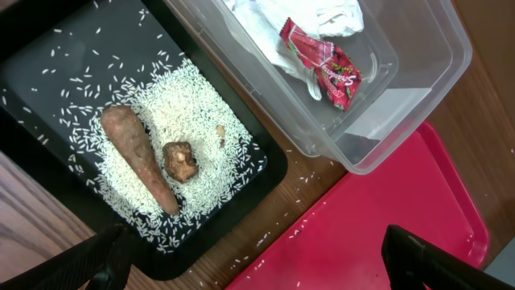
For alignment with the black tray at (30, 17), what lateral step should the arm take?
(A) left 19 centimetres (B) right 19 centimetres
A
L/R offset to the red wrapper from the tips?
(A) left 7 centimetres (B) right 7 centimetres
B
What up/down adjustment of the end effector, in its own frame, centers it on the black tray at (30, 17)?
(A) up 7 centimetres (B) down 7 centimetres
A
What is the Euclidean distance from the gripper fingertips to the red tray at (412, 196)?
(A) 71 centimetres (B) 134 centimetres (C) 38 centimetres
C
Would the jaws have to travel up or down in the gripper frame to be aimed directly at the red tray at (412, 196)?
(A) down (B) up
A
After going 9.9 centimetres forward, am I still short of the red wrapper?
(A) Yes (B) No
A
